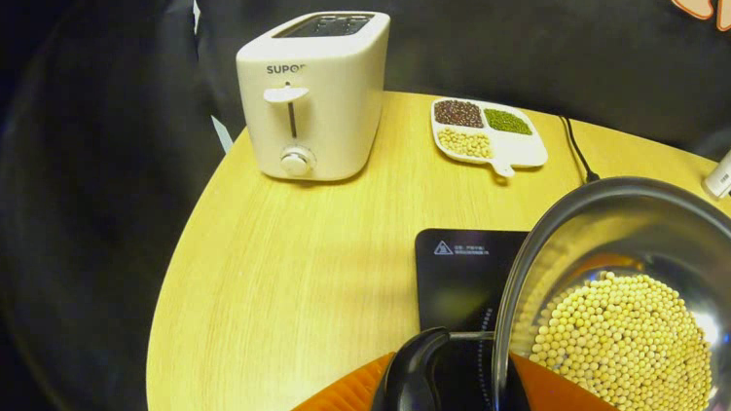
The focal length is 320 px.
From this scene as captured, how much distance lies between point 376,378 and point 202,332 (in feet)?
0.555

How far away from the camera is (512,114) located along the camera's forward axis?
1.335 ft

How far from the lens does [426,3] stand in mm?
340

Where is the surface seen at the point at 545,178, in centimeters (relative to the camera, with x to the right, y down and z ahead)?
(21.4, -4.0, 32.9)

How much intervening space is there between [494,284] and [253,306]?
180 millimetres

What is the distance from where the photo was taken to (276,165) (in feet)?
0.942

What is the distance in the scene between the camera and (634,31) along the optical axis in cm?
26.4

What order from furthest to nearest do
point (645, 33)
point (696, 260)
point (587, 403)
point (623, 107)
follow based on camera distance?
point (623, 107), point (645, 33), point (696, 260), point (587, 403)

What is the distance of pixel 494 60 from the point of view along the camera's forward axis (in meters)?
0.395

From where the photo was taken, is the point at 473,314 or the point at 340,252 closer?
the point at 473,314

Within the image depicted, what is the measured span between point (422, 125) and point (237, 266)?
0.969ft

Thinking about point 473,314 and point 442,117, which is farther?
point 442,117

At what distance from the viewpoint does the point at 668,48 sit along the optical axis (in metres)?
0.253

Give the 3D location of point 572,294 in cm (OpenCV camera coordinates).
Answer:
(12.9, 6.5, 15.8)

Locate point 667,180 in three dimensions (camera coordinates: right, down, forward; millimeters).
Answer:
(495, -59, 337)

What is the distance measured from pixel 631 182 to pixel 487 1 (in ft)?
1.156

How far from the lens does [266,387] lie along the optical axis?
0.178 m

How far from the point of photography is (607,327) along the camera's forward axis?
0.447ft

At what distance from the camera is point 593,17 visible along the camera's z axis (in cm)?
27.6

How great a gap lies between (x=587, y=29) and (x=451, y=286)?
17.75 inches

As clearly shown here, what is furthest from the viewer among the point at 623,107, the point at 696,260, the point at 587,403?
the point at 623,107

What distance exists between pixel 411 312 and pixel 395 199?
5.02 inches

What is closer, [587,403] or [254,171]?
[587,403]
